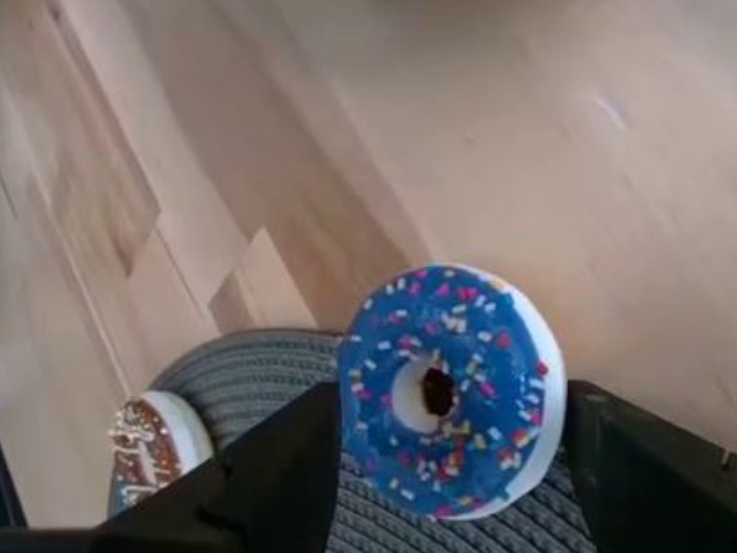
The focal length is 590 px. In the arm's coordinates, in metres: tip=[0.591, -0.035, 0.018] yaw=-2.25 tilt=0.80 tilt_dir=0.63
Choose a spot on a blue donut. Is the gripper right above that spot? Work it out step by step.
Blue donut: at (447, 391)
Going straight down, the gripper lands at: (465, 406)
Offset right in the picture ≈ -0.001 m
Offset up in the picture ≈ 0.003 m
Picture right, in the arm's axes = (cos(yaw), sin(yaw)) = (cos(-2.25), sin(-2.25)) = (-0.628, -0.778)
Picture up, in the arm's axes = (-sin(yaw), cos(yaw)) = (0.778, -0.628)
Move = offset right × picture right + offset up × picture up = -0.001 × (-0.628, -0.778) + 0.003 × (0.778, -0.628) = (0.003, -0.001) m
Target = tip + move = (0.591, -0.035) + (0.003, -0.001) = (0.594, -0.036) m
Distance to move = √(0.003² + (-0.001)²) = 0.003 m
Lined up (within 0.02 m)? 0.003 < 0.02, so yes
